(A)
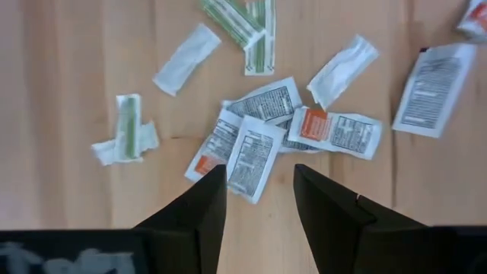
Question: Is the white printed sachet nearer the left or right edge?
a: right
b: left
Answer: a

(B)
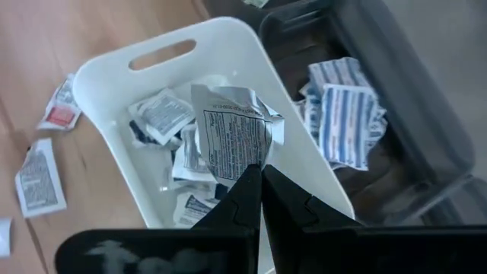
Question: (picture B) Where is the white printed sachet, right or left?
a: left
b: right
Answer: a

